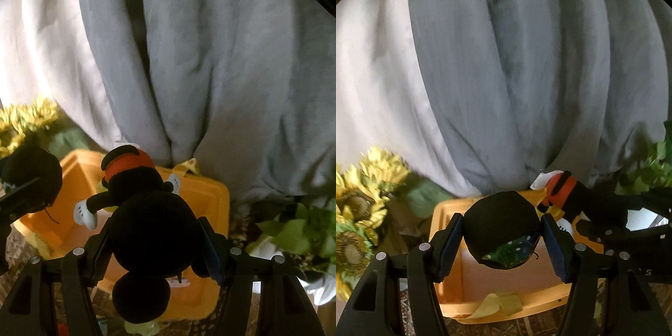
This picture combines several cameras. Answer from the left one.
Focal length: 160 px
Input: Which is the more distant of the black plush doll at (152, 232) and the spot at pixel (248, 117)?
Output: The spot at pixel (248, 117).
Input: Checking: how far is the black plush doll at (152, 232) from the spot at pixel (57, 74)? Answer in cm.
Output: Approx. 32.5 cm.
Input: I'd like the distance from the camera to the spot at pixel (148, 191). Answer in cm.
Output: Approx. 10.1 cm.
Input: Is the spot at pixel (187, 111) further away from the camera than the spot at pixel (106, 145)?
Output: No.
